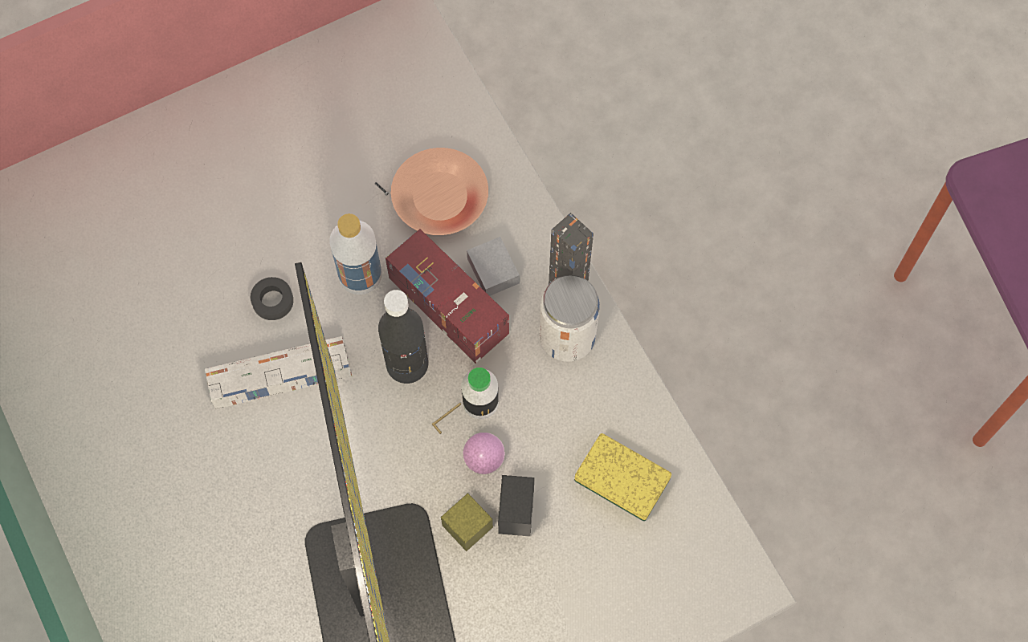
Which of these two is further from the camera: point x=638, y=160, the sponge at x=622, y=477? Point x=638, y=160 is the more distant one.
Which of these two is further from the camera: the box at x=570, y=249, point x=642, y=195? Point x=642, y=195 is the more distant one.
Which of these two is further from the camera: point x=933, y=440, point x=487, y=431? Point x=933, y=440 is the more distant one.
